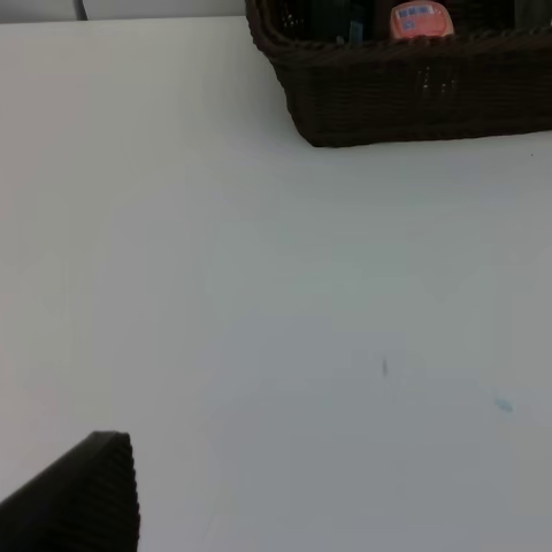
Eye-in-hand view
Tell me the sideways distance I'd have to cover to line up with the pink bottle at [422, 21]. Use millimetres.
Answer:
Should be 44 millimetres right.
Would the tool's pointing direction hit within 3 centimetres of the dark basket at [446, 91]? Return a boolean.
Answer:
False
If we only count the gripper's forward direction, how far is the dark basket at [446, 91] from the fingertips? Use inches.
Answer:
The dark basket at [446, 91] is 10.1 inches ahead.
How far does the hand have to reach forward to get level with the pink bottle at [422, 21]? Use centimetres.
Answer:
30.1 centimetres or so.
